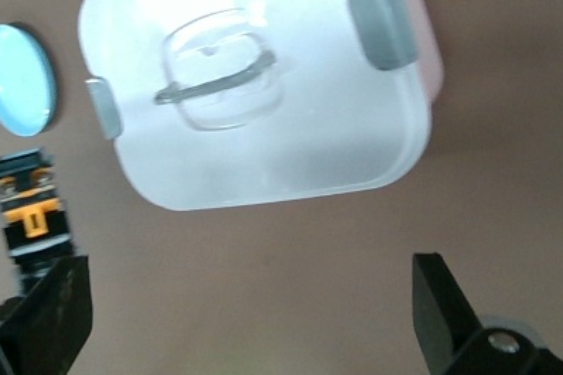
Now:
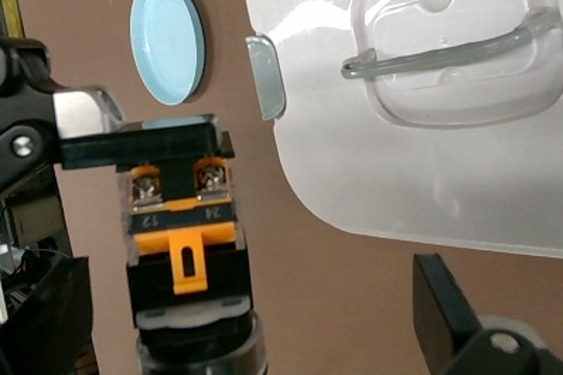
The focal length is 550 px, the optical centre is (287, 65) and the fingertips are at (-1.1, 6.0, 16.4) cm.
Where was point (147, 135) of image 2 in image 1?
[5, 162]
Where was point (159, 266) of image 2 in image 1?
[19, 226]
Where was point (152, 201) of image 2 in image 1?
[12, 194]
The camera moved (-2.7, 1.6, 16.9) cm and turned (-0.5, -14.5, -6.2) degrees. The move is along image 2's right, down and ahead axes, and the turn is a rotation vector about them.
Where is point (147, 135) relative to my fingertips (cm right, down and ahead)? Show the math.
In image 1: (5, 162)
Lens distortion: too large to triangulate
Depth ≈ 17.4 cm
Right of the camera = (x − centre x) × depth / focal length = (147 − 287) × 17.4 / 550 = -4.4 cm
Down from the camera = (y − centre y) × depth / focal length = (135 − 65) × 17.4 / 550 = 2.2 cm
Offset = (right, down, depth) − fingertips = (-4.4, 2.2, 17.4) − (-1.1, 6.0, 16.4) = (-3.3, -3.8, 1.0) cm
Between the fingers? no
